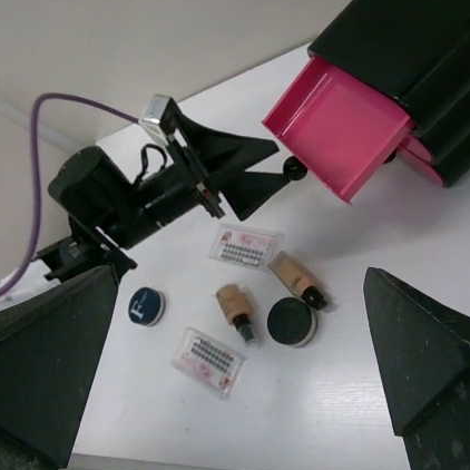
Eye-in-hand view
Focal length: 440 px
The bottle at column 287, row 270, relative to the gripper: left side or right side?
right
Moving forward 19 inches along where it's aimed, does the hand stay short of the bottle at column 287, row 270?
no
